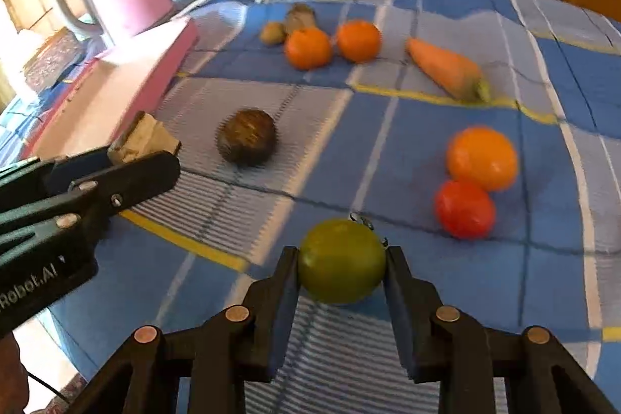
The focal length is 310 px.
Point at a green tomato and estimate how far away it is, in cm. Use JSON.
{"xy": [343, 260], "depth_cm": 10.0}
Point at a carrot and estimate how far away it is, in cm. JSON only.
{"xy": [452, 71], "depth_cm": 20.2}
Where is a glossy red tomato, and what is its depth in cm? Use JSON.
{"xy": [463, 205], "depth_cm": 13.4}
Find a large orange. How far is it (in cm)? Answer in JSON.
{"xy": [307, 48], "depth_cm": 24.4}
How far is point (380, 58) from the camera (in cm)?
25.8
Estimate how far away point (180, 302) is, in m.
0.135
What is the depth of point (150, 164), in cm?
11.1
